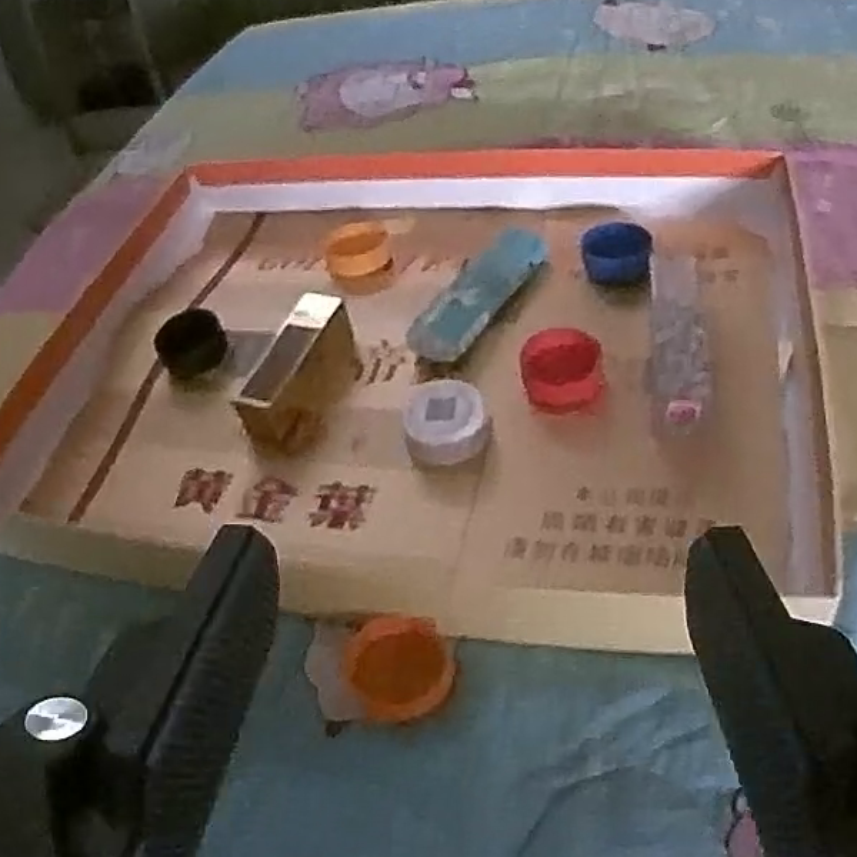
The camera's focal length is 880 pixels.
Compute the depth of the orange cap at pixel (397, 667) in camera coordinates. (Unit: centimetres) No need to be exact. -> ~23 cm
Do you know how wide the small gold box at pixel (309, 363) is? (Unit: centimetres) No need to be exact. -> ~3 cm
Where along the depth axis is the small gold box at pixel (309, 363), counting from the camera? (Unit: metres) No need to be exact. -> ~0.33 m
